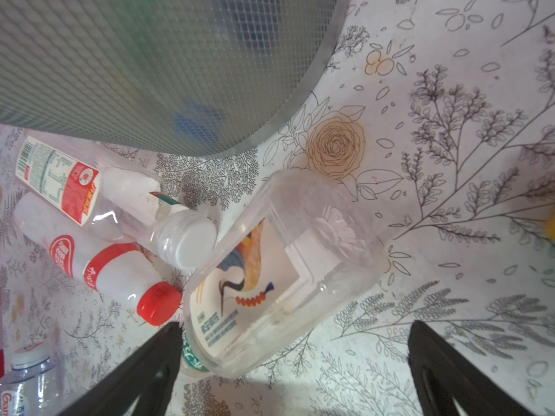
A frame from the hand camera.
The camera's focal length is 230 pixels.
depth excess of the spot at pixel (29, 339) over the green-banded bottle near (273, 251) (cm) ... 34.1
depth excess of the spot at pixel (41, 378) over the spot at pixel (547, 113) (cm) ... 24.0
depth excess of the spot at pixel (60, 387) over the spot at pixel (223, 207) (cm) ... 15.8
